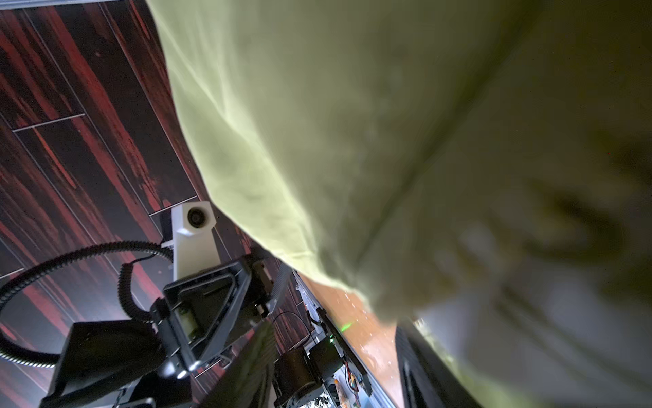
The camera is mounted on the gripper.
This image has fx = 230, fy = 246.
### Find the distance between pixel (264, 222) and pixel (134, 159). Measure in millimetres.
607

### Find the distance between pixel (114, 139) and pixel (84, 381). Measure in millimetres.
507

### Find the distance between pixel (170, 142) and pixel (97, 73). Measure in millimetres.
170

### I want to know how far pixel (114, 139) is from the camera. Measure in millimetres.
503

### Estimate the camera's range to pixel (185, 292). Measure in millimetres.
180

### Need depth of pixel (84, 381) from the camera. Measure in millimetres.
178

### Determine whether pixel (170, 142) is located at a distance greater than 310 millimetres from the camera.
Yes

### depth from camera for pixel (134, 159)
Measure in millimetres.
525

